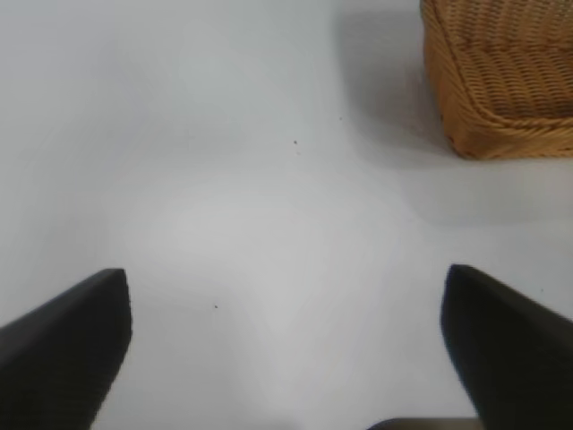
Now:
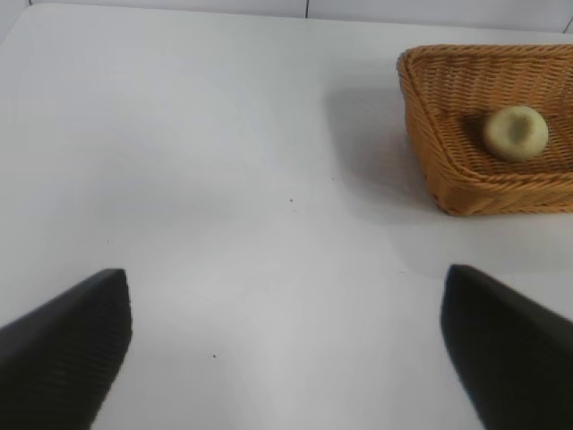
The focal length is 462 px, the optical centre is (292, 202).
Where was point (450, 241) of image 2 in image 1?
[464, 187]
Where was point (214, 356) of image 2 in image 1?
[215, 306]
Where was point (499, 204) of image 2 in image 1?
[520, 150]
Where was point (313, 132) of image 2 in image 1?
[321, 63]
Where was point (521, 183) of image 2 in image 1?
[549, 128]
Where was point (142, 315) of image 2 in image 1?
[140, 264]
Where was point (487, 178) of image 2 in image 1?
[512, 123]
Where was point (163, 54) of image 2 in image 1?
out of view
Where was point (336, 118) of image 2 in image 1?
[345, 47]
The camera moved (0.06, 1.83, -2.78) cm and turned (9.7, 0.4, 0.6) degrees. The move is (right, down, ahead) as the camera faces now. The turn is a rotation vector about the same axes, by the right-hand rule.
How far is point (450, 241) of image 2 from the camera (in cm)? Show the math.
In image 1: (464, 187)
Lens distortion: small
Corrected for the turn = (464, 187) rotated by (-9.7, -0.4, -0.6) degrees = (462, 264)
Shift in y = 264 - 241 = 23 px
Pixels from centre = 264 - 202 = 62 px
Depth = (focal length * move down - pixels from centre * move ahead) / shift = (462 * 1.83 - 62 * (-2.78)) / 23 = (845.46 - (-172.36)) / 23 = 1017.82 / 23 = 44.3 cm
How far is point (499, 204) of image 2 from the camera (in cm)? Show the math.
In image 1: (520, 150)
Lens distortion: small
Corrected for the turn = (520, 150) rotated by (-9.7, -0.4, -0.6) degrees = (515, 226)
Shift in y = 226 - 204 = 22 px
Pixels from centre = 226 - 202 = 24 px
Depth = (focal length * move down - pixels from centre * move ahead) / shift = (462 * 1.83 - 24 * (-2.78)) / 22 = (845.46 - (-66.72)) / 22 = 912.18 / 22 = 41.5 cm
